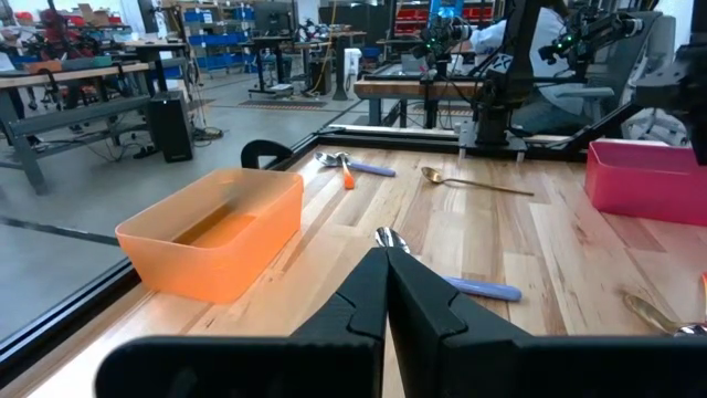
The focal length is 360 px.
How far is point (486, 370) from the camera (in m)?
0.04
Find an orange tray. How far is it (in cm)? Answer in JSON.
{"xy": [217, 227], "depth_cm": 46.6}
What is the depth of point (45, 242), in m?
2.11
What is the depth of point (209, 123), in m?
4.49
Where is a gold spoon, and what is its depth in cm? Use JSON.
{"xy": [431, 173], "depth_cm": 60.1}
